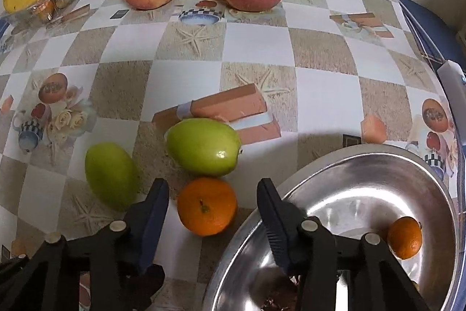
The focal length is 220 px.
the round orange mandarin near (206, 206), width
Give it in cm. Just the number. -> 3.9
